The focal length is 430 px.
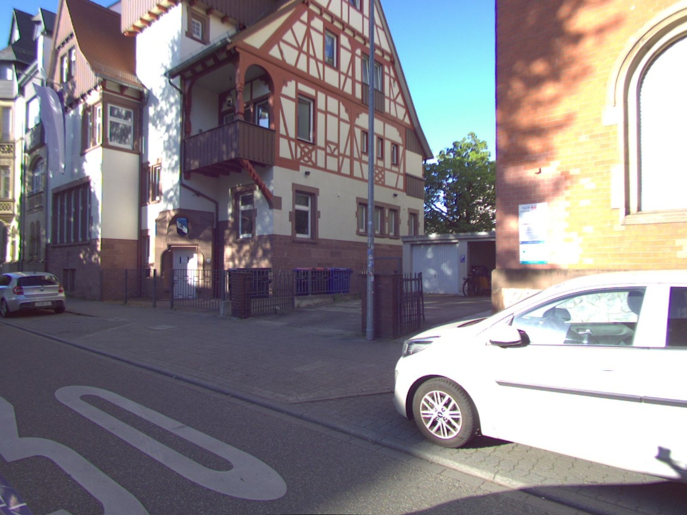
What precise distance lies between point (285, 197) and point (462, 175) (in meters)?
23.1

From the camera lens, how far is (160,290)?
1715cm

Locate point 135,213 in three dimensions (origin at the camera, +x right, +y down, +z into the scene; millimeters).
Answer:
(-9176, -1875, 18485)

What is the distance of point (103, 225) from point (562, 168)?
56.4ft

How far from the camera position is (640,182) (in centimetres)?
612

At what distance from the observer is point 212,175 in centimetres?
1782

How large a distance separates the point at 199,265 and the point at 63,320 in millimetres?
5485

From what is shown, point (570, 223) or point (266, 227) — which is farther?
point (266, 227)

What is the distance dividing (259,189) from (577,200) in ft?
36.7

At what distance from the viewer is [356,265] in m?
19.8

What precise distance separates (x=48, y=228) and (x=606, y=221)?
79.9 feet

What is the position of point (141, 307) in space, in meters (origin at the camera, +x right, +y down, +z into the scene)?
(-7.69, 1.84, 15.97)

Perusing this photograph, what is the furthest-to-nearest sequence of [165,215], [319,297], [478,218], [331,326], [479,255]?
[478,218], [479,255], [165,215], [319,297], [331,326]

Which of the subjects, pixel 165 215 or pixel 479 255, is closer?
pixel 165 215

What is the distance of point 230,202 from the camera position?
689 inches

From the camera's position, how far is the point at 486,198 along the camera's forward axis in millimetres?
34637

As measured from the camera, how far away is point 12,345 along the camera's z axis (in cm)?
864

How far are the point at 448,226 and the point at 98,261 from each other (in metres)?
27.6

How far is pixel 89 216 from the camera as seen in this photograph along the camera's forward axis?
1835 centimetres

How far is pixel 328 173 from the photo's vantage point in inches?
721

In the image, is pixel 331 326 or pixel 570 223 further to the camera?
pixel 331 326

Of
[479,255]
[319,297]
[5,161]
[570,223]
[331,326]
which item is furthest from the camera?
[5,161]

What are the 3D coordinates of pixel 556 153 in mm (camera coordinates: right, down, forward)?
(3209, -1530, 6642)
